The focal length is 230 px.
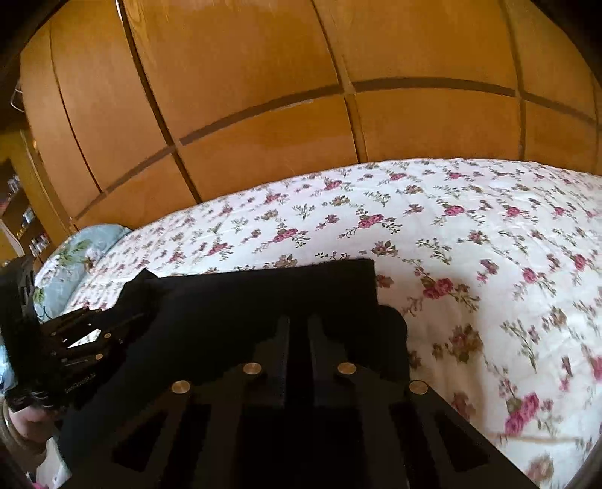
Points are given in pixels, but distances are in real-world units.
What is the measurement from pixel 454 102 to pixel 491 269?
13.38 inches

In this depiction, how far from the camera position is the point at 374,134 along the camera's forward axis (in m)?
0.35

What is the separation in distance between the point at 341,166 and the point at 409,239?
0.26 metres

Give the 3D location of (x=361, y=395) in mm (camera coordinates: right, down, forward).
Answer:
(20, 42, 63)

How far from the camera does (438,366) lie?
4.49 inches

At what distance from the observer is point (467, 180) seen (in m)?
0.25

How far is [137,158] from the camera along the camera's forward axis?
440mm

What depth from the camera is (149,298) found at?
0.21m

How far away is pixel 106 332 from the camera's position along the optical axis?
13.9 cm

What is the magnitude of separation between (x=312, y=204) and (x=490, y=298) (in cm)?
24.2

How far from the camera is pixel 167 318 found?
0.18 meters

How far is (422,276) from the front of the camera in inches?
6.66

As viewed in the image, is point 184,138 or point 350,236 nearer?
point 350,236

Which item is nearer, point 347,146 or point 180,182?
point 347,146

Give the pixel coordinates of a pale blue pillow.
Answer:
(76, 252)

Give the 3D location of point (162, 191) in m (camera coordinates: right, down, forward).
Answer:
(-0.356, -0.182, 0.505)

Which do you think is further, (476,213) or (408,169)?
(408,169)

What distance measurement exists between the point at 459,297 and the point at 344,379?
128mm
